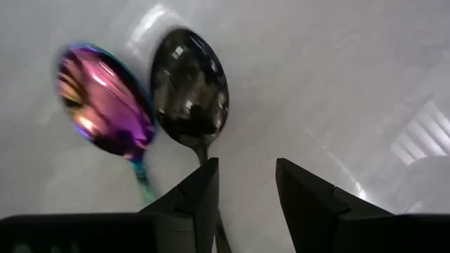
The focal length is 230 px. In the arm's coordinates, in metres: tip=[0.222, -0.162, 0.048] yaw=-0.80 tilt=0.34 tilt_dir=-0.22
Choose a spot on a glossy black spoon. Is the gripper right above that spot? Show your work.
Glossy black spoon: pixel (190, 88)
Where the gripper would land: (214, 138)
Offset right in the picture: about -0.020 m
Offset up in the picture: about 0.038 m
Picture right, in the arm's axes = (cos(yaw), sin(yaw)) = (cos(-0.80), sin(-0.80)) = (0.697, -0.717)
Picture up, in the arm's axes = (-sin(yaw), cos(yaw)) = (0.717, 0.697)
Move = offset right * picture right + offset up * picture up = -0.020 * (0.697, -0.717) + 0.038 * (0.717, 0.697) = (0.013, 0.041) m
New position = tip + move = (0.222, -0.162) + (0.013, 0.041) = (0.235, -0.121) m
Length of the move = sqrt(0.013^2 + 0.041^2) = 0.043 m
Lined up (within 0.02 m)? 0.043 >= 0.02, so no
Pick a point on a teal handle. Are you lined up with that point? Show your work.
Teal handle: pixel (141, 178)
Where the gripper would land: (214, 138)
Offset right in the picture: about -0.055 m
Offset up in the picture: about -0.027 m
Picture right, in the arm's axes = (cos(yaw), sin(yaw)) = (cos(-0.80), sin(-0.80)) = (0.697, -0.717)
Picture up, in the arm's axes = (-sin(yaw), cos(yaw)) = (0.717, 0.697)
Move = offset right * picture right + offset up * picture up = -0.055 * (0.697, -0.717) + (-0.027) * (0.717, 0.697) = (-0.058, 0.021) m
New position = tip + move = (0.222, -0.162) + (-0.058, 0.021) = (0.164, -0.141) m
Length of the move = sqrt((-0.058)^2 + 0.021^2) = 0.062 m
Lined up (within 0.02 m)? 0.062 >= 0.02, so no
